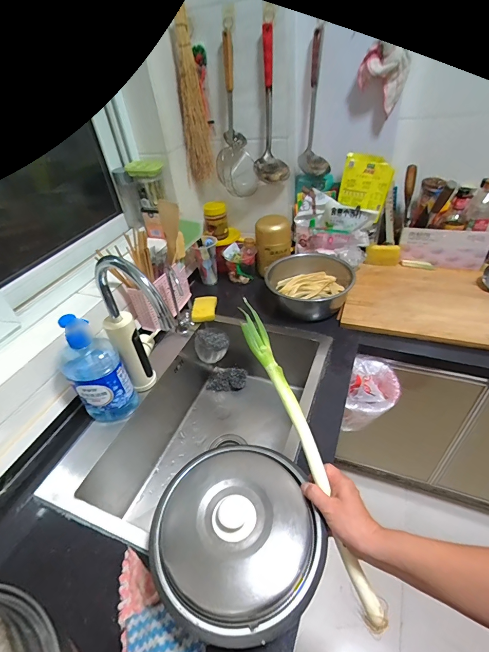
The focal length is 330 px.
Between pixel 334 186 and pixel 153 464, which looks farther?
pixel 334 186

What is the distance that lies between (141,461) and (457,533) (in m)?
1.10

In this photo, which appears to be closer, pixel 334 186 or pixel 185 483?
pixel 185 483

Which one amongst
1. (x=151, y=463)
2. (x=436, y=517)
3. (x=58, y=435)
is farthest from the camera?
(x=436, y=517)

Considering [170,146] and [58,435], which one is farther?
[170,146]

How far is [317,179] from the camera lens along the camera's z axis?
1.03m

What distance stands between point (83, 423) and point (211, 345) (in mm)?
342

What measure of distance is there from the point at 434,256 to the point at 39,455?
1137mm

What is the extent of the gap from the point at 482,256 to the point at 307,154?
58.1 cm

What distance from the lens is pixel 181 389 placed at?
1003 mm

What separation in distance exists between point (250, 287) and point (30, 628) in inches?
35.72

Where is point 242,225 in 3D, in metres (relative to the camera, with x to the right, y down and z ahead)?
(-0.008, -0.363, 1.195)

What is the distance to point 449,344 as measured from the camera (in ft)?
2.62

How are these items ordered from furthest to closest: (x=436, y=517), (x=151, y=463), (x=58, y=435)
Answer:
1. (x=436, y=517)
2. (x=151, y=463)
3. (x=58, y=435)

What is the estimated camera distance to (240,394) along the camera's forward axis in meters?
1.01

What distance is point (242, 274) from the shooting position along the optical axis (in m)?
1.08

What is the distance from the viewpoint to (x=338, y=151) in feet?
3.19

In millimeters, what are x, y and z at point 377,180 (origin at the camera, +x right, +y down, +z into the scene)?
(380, -415, 950)

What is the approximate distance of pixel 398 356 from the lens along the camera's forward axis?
82.5 centimetres

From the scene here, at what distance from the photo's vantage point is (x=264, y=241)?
40.47 inches

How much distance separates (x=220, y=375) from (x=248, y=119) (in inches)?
29.49

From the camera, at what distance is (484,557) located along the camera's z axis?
34.8cm

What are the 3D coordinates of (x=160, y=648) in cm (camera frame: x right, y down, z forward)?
(-10.9, 42.0, 43.2)
